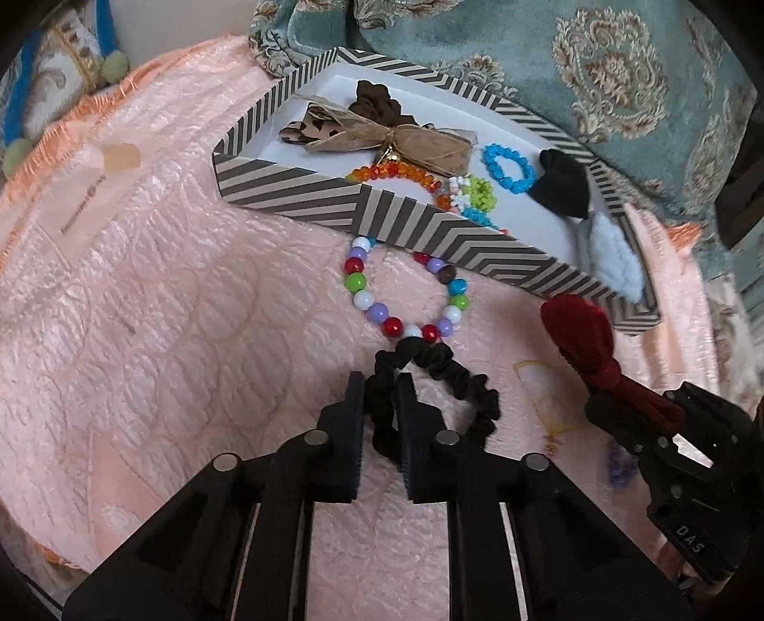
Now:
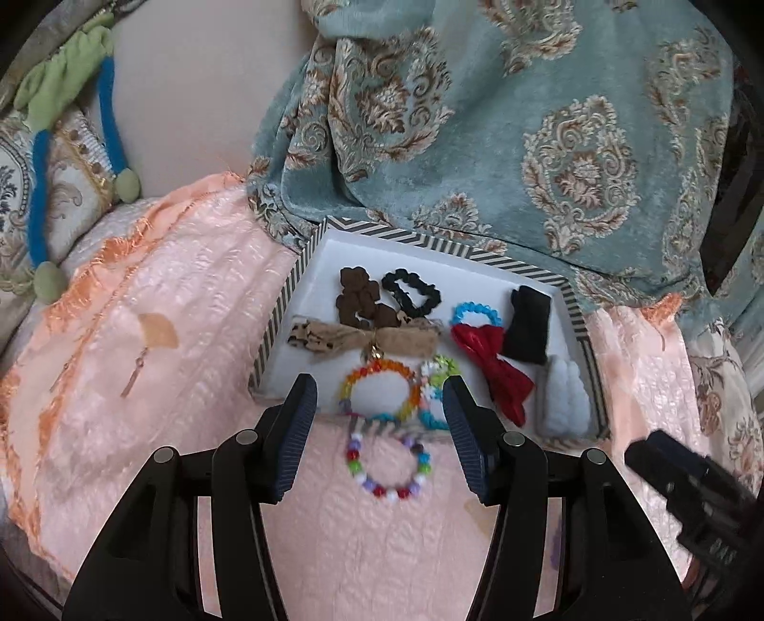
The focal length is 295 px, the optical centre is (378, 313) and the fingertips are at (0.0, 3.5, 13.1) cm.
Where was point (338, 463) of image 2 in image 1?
[331, 278]
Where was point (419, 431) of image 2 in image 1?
[460, 221]
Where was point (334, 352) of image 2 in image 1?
[337, 143]
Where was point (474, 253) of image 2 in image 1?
[500, 105]
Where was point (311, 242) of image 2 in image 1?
[318, 59]
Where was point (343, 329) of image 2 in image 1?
[353, 115]
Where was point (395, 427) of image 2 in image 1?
[423, 216]
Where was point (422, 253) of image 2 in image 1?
[442, 96]
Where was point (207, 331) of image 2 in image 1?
[177, 146]
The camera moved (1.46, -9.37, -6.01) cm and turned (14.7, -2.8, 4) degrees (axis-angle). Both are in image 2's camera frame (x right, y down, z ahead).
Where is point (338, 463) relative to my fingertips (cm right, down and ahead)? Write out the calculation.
Same point in image 1: (331, 278)
Lens distortion: too large to triangulate
Depth ~ 20.3 cm
Right of the camera ~ -3.1 cm
Down from the camera ~ 11.4 cm
Offset = (right, down, depth) - fingertips = (-3.1, 11.4, 20.3) - (0.0, 3.5, 13.1) = (-3.1, 7.9, 7.2) cm
Between the fingers? no
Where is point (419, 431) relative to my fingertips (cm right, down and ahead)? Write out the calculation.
Same point in image 1: (460, 221)
Lens distortion: too large to triangulate
Depth ~ 19.2 cm
Right of the camera ~ 2.9 cm
Down from the camera ~ 8.2 cm
Offset = (right, down, depth) - fingertips = (2.9, 8.2, 19.2) - (0.0, 3.5, 13.1) = (2.9, 4.7, 6.1) cm
Between the fingers? no
